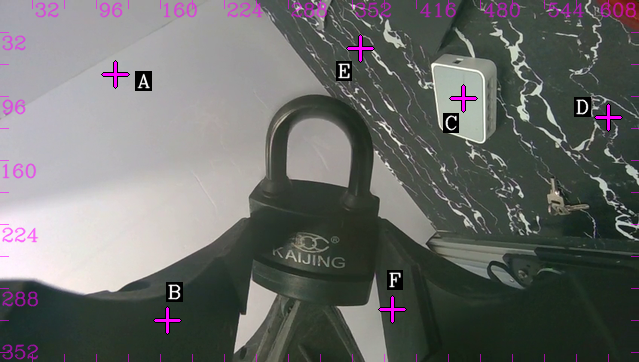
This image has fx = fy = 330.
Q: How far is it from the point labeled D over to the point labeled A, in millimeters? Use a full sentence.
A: The distance separating the point labeled D and the point labeled A is roughly 777 mm.
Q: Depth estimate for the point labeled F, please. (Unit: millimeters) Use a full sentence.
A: The photo places the point labeled F at a depth of 111 mm.
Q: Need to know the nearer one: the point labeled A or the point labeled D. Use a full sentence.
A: Looking at the point labeled A and the point labeled D, the camera sits closer to the point labeled D.
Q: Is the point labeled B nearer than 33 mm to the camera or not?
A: No.
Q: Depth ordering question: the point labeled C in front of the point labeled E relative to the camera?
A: Yes.
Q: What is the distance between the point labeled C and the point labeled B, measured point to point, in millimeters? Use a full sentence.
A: The point labeled C and the point labeled B sit about 403 mm from each other.
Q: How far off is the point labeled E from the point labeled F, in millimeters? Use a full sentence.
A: The actual distance between the point labeled F and the point labeled E is close to 475 mm.
